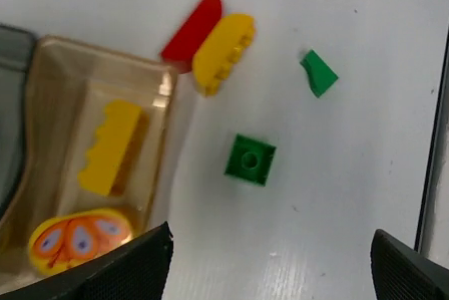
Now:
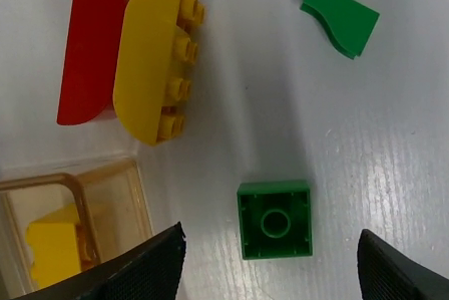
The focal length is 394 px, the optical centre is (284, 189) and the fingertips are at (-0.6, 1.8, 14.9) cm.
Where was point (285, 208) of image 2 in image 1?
[258, 154]
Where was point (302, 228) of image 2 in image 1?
[264, 169]
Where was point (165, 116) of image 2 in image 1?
[215, 79]
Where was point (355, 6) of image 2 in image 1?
[327, 70]
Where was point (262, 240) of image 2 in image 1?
[239, 167]
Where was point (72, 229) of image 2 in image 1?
[137, 114]
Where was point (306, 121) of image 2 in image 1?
[282, 119]
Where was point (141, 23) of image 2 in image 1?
[225, 29]
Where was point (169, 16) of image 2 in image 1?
[240, 32]
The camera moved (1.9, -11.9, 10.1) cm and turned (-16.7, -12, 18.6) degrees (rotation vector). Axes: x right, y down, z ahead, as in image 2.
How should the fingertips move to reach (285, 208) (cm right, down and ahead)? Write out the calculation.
Match in image 1: (258, 154)
Lens distortion: small
Corrected for the turn = (258, 154) rotated by (16.7, 12, -18.6) degrees = (311, 30)
Disparity in y = 30 - 208 = -178 px
Pixels from centre = 30 - 189 = -159 px
Depth = (focal length × move down - pixels from centre × move ahead) / disparity = (394 × (-11.9) - (-159) × 10.1) / (-178) = (-4688.6 - (-1605.9)) / (-178) = -3082.7 / (-178) = 17.3 cm
Right of the camera = (x - centre x) × depth / focal length = (285 - 284) × 17.3 / 394 = 0.0 cm
Down from the camera = (y - centre y) × depth / focal length = (208 - 189) × 17.3 / 394 = 0.8 cm
From the fingertips = (right, down, depth) - fingertips = (0.0, 0.8, 17.3) - (-0.6, 1.8, 14.9) = (0.6, -1.0, 2.4) cm
If I closed now, would that point be between the fingertips? no
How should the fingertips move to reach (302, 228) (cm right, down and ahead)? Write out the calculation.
Match in image 1: (264, 169)
Lens distortion: small
Corrected for the turn = (264, 169) rotated by (16.7, 12, -18.6) degrees = (322, 44)
Disparity in y = 44 - 228 = -184 px
Pixels from centre = 44 - 189 = -145 px
Depth = (focal length × move down - pixels from centre × move ahead) / disparity = (394 × (-11.9) - (-145) × 10.1) / (-184) = (-4688.6 - (-1464.5)) / (-184) = -3224.1 / (-184) = 17.5 cm
Right of the camera = (x - centre x) × depth / focal length = (302 - 284) × 17.5 / 394 = 0.8 cm
Down from the camera = (y - centre y) × depth / focal length = (228 - 189) × 17.5 / 394 = 1.7 cm
From the fingertips = (right, down, depth) - fingertips = (0.8, 1.7, 17.5) - (-0.6, 1.8, 14.9) = (1.4, -0.1, 2.6) cm
If I closed now, would that point be between the fingertips? no
